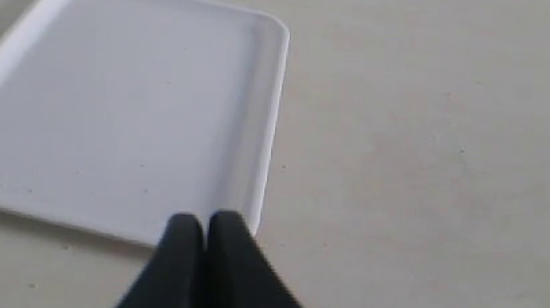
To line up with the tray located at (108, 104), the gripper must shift left.
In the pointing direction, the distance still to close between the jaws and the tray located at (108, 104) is 12 inches.
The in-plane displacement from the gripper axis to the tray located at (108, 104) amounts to 2 inches to the left and 4 inches down.
